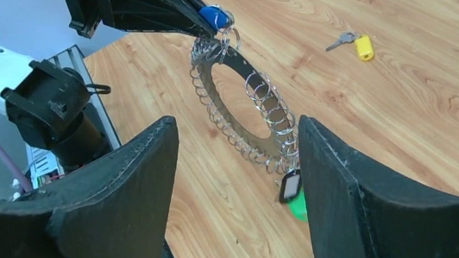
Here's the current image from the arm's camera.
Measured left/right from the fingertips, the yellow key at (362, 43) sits 186 mm to the right.
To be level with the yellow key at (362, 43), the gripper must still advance 306 mm.
